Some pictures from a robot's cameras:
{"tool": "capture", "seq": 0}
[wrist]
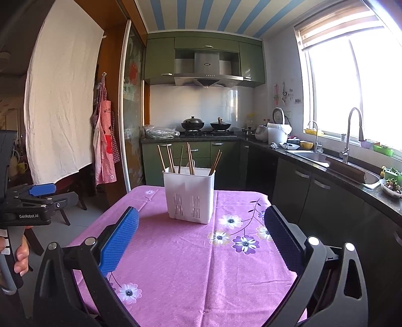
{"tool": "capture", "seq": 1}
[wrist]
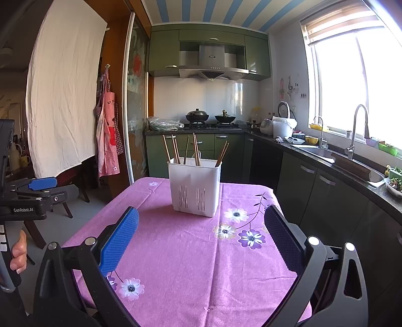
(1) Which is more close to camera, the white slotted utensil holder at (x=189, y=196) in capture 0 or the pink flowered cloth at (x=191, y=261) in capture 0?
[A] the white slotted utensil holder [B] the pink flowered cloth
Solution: [B]
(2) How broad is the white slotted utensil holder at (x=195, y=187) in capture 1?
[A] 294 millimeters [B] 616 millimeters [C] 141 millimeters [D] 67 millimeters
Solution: [C]
